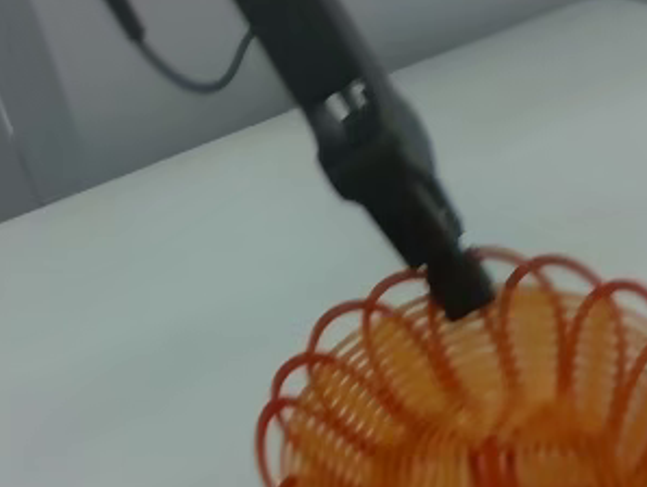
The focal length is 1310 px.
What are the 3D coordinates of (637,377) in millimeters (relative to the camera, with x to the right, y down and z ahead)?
(97, 41, 407)

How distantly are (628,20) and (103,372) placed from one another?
1.452 feet

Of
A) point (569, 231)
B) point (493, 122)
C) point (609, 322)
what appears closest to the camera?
point (609, 322)

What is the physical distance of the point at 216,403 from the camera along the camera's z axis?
1.809ft

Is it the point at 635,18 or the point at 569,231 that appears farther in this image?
the point at 635,18

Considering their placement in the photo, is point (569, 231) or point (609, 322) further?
point (569, 231)

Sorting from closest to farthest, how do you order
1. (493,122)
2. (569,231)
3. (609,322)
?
(609,322) → (569,231) → (493,122)

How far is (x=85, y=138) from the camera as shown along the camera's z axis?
909mm

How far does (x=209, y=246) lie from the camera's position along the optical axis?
715 millimetres

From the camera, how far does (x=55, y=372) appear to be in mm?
625

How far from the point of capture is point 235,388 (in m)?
0.561

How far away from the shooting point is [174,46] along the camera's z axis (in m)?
0.896

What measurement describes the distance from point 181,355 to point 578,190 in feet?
0.688

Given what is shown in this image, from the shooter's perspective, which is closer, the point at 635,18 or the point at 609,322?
the point at 609,322

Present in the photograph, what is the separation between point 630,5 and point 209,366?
45.3cm

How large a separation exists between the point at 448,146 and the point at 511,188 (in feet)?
0.283

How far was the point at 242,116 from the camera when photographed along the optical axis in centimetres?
92.2

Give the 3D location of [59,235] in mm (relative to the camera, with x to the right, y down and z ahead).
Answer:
(-161, -5, 801)

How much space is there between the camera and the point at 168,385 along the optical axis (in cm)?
57.9

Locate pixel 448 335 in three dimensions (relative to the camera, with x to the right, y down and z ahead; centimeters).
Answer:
(4.1, 3.0, 43.2)

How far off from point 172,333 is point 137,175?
0.262 meters

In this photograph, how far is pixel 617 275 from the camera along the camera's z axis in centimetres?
55.5

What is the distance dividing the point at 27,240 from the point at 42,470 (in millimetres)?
296
